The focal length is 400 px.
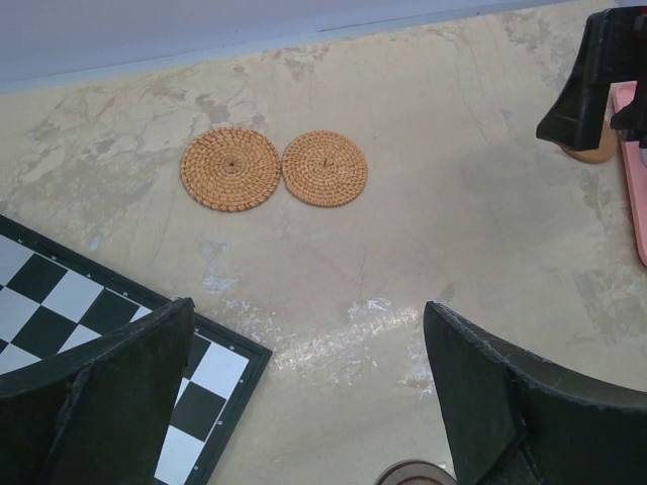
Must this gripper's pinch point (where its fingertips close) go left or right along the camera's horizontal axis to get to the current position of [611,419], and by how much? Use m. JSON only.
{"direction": "right", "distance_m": 0.046}

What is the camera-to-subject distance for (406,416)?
1.177 feet

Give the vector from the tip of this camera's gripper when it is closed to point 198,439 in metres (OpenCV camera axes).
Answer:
(-0.096, 0.129, 0.162)

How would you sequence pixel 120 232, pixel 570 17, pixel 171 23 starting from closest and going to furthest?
1. pixel 120 232
2. pixel 171 23
3. pixel 570 17

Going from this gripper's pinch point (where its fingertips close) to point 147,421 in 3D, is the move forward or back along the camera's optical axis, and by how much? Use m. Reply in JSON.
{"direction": "back", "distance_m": 0.040}

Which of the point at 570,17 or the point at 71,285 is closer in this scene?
the point at 71,285

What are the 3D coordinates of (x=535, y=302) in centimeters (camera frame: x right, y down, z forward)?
(22.1, 6.1, 42.2)

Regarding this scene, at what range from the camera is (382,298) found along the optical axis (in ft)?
1.31

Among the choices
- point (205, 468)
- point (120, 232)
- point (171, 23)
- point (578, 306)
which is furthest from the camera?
point (171, 23)

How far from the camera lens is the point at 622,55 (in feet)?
0.95

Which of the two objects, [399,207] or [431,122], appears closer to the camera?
[399,207]

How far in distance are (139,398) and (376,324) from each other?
11.92 inches

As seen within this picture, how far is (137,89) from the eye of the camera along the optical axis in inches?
17.89

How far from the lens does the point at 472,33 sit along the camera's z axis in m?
0.58

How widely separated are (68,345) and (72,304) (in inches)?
1.35

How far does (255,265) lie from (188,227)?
7.9cm

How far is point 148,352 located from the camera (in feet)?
0.36

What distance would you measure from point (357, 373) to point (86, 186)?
330 mm

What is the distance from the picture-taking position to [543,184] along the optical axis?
486 mm

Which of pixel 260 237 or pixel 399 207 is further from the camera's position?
pixel 399 207

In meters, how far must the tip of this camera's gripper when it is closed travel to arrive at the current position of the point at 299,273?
0.25

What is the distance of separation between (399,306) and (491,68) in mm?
385

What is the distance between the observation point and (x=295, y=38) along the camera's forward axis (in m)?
0.52

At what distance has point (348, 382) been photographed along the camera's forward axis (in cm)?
36.4

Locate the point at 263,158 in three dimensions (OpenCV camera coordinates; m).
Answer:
(-0.074, -0.098, 0.439)

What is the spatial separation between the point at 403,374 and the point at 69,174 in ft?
1.29

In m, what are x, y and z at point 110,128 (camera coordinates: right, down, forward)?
(-0.241, -0.129, 0.429)
